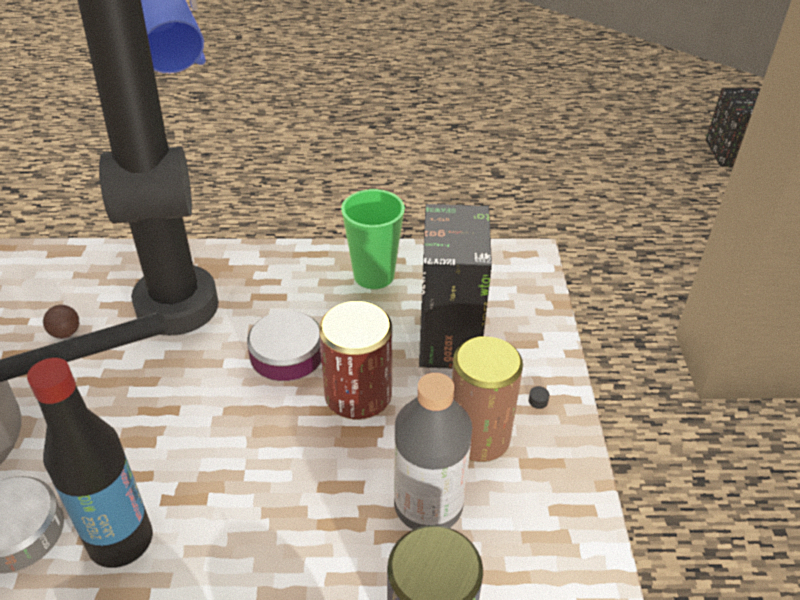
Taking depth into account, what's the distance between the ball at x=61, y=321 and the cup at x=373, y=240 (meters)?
0.367 meters
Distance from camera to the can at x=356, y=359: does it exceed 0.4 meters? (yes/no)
yes
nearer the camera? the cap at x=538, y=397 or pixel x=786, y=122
the cap at x=538, y=397
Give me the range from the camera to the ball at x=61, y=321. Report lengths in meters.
0.909 meters
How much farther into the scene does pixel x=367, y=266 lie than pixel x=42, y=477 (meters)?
0.178 meters
